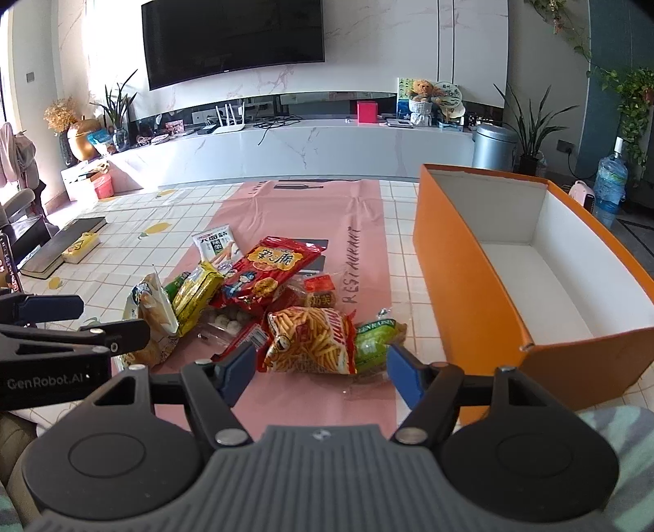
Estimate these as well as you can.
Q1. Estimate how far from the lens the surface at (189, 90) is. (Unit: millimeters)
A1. About 1659 millimeters.

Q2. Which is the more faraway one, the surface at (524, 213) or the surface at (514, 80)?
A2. The surface at (514, 80).

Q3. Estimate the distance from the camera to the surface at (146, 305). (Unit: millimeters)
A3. About 239 millimeters.

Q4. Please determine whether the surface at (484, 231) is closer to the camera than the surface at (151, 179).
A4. Yes.

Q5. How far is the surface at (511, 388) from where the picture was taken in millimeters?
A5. About 73 millimeters.

